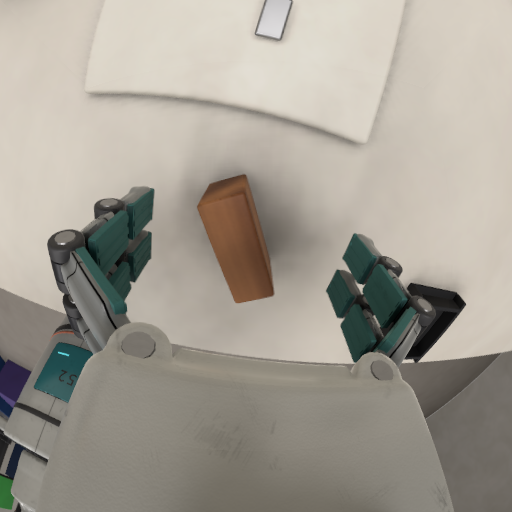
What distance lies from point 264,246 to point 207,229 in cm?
5.4

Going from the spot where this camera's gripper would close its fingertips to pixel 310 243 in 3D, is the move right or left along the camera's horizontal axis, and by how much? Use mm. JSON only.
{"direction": "right", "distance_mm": 51}

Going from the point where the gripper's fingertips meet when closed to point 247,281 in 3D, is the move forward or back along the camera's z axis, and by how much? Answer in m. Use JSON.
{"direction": "forward", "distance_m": 0.021}

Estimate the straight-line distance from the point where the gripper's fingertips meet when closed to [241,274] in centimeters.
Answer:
2.7

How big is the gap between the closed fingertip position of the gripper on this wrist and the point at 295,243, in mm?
74

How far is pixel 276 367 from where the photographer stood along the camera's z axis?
56 millimetres

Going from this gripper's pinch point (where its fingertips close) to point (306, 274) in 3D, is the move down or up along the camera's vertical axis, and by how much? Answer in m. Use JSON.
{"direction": "down", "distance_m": 0.024}

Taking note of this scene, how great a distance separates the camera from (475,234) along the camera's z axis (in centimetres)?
20.9

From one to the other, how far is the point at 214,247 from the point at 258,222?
4.5 cm

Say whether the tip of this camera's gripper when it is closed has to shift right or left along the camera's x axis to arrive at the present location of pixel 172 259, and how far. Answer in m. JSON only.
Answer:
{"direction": "left", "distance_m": 0.072}

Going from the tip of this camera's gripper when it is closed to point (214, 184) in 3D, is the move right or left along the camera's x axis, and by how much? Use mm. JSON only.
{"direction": "left", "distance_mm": 26}

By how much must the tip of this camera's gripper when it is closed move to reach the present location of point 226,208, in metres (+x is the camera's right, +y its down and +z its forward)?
(-0.013, -0.021, -0.007)

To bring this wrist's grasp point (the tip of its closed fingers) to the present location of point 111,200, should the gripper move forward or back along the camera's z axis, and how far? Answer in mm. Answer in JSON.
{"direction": "back", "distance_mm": 48}

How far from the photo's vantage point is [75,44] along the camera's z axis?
10.9 cm

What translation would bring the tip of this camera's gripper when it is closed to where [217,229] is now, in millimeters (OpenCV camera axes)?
(-19, -9, 0)

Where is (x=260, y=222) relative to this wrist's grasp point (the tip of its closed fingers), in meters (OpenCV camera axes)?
(0.007, -0.020, 0.052)

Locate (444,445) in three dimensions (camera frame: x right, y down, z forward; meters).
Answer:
(3.105, 3.122, 2.382)

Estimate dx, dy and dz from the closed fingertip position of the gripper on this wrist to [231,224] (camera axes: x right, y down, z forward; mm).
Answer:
(-11, -12, -2)

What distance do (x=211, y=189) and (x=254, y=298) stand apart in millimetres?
83

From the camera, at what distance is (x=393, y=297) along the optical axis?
9.9 cm
